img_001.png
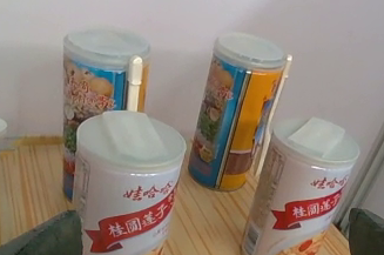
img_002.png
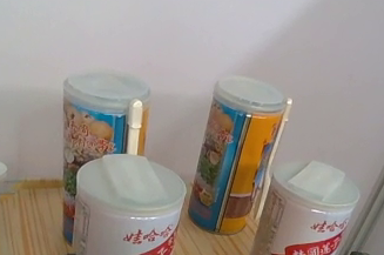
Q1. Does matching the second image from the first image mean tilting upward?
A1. yes

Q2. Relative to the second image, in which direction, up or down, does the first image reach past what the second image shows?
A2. down

